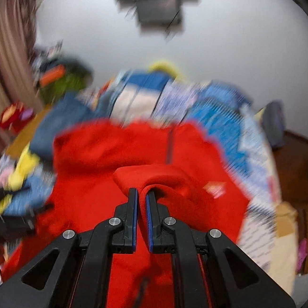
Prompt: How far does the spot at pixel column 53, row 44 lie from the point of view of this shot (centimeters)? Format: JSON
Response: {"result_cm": 111.1}

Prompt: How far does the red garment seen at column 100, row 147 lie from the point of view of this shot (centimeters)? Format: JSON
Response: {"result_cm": 34.7}

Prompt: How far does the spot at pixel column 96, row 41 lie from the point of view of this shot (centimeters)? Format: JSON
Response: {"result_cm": 115.0}

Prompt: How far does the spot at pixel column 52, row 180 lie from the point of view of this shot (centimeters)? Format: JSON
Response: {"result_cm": 37.5}

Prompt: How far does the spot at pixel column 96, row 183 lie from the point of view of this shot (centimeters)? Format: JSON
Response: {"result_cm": 32.4}

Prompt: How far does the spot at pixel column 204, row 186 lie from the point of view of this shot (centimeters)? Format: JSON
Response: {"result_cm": 29.0}

